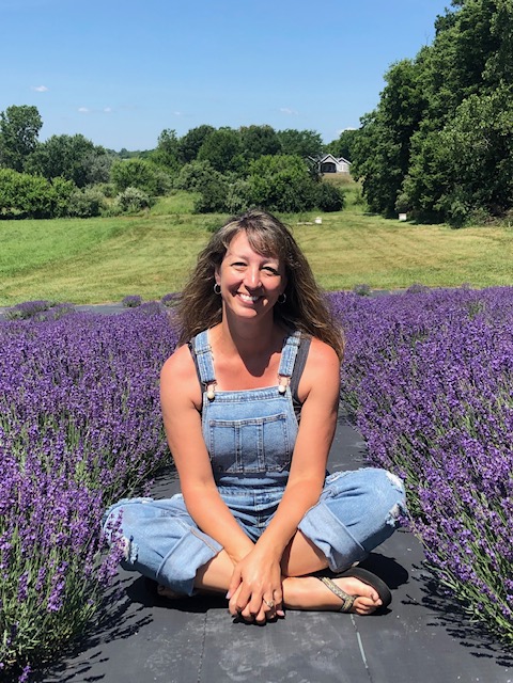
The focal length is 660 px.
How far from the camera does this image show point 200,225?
3158 centimetres

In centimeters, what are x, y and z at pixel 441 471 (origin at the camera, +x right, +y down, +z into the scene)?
(60, 42, 214)

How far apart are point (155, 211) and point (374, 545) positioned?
40.1 metres

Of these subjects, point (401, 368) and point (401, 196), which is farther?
point (401, 196)

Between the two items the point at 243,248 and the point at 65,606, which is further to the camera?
the point at 243,248

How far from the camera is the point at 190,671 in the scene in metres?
1.70

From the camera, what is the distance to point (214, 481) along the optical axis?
2174mm

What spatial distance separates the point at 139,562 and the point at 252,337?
797 millimetres

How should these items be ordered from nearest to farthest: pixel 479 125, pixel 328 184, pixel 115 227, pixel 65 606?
pixel 65 606
pixel 479 125
pixel 115 227
pixel 328 184

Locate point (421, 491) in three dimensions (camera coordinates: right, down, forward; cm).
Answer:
(47, 42, 187)

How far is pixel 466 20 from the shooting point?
29281 millimetres

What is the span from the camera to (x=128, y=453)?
2.78m

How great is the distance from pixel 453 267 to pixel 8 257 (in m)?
16.8

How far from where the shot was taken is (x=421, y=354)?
3.26 meters

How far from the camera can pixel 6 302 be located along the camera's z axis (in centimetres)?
1447

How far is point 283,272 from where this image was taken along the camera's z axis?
2205 millimetres

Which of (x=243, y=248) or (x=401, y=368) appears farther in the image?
(x=401, y=368)

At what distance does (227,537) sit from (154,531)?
231 millimetres

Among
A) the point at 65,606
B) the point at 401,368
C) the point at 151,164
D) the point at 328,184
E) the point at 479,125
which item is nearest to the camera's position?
the point at 65,606

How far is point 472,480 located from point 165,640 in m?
1.04

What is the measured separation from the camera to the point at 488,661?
169 centimetres

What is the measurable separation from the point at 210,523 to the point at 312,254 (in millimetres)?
21146

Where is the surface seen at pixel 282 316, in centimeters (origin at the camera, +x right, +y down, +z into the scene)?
(9, -9, 237)
